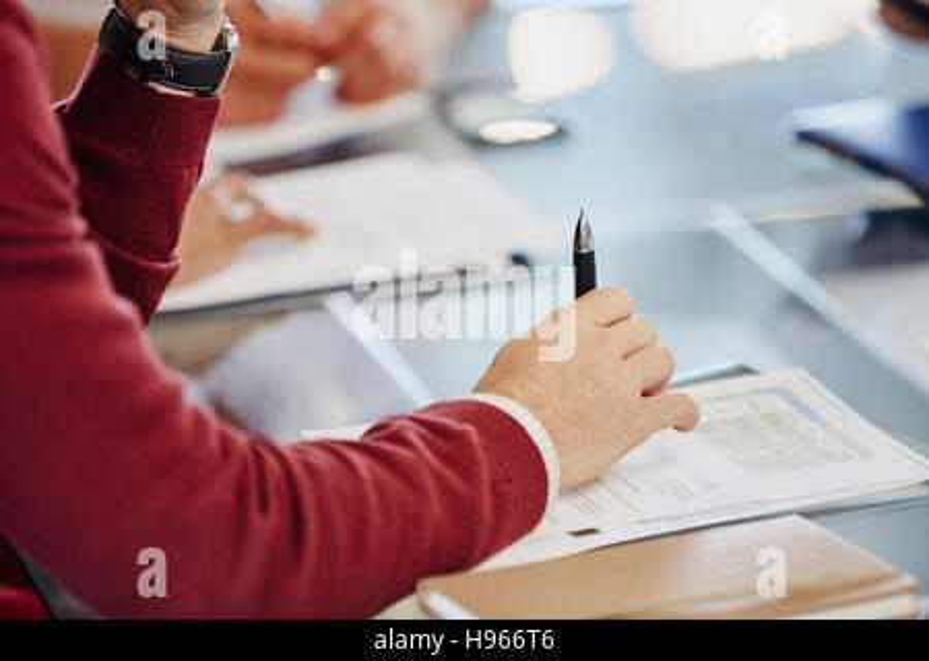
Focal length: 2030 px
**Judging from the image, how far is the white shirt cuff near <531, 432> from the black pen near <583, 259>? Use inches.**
5.1 inches.

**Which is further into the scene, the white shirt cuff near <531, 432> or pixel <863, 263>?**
Pixel <863, 263>.

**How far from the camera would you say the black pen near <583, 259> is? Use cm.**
109.2 centimetres.

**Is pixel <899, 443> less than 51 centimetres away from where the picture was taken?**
No.

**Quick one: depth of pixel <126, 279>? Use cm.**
114.1 centimetres.

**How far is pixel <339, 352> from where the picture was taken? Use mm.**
1281 millimetres.

